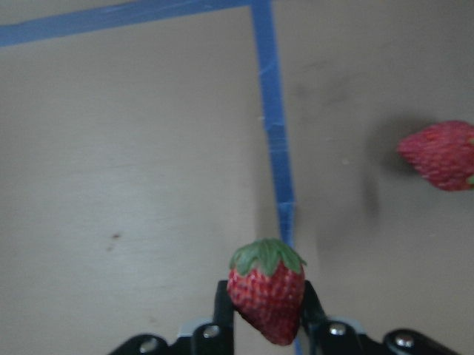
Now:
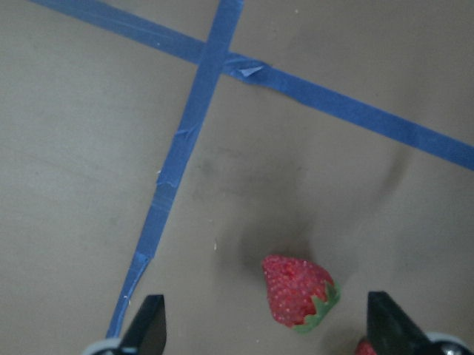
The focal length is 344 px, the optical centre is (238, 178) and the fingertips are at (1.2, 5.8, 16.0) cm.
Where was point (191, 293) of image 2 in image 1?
[346, 217]
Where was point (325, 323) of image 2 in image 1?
out of view
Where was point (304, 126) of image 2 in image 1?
[368, 6]
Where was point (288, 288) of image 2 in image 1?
[442, 148]
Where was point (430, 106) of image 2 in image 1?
out of view
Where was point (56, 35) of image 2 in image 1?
[124, 47]
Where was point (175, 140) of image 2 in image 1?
[263, 81]
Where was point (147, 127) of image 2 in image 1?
[233, 84]
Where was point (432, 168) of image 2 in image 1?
out of view
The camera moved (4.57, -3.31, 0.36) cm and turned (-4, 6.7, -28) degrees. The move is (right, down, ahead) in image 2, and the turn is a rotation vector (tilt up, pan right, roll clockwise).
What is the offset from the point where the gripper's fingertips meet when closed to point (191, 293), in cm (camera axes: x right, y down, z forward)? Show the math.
In image 1: (346, 217)
Lens distortion: small
With the camera's turn undone = (346, 217) rotated by (4, -6.7, 28) degrees = (280, 228)
Parallax in x = 280 - 191 = 89 px
Pixels from centre = 280 - 238 = 42 px
Depth = (focal length * move right - pixels from centre * move ahead) / parallax = (344 * 4.57 - 42 * 0.36) / 89 = (1572.08 - 15.12) / 89 = 1556.96 / 89 = 17.5 cm
Right of the camera = (x - centre x) * depth / focal length = (191 - 238) * 17.5 / 344 = -2.4 cm
Down from the camera = (y - centre y) * depth / focal length = (293 - 178) * 17.5 / 344 = 5.9 cm
From the fingertips = (right, down, depth) - fingertips = (-2.4, 5.9, 17.5) - (1.2, 5.8, 16.0) = (-3.6, 0.1, 1.5) cm
Would the fingertips close on that exact spot? maybe
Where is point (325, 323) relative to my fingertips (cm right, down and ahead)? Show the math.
In image 1: out of view, so can't triangulate
Depth ≈ 18.1 cm
Right of the camera = (x - centre x) * depth / focal length = (325 - 238) * 18.1 / 344 = 4.6 cm
Down from the camera = (y - centre y) * depth / focal length = (323 - 178) * 18.1 / 344 = 7.6 cm
From the fingertips = (right, down, depth) - fingertips = (4.6, 7.6, 18.1) - (1.2, 5.8, 16.0) = (3.4, 1.8, 2.1) cm
Would the fingertips close on that exact spot? no
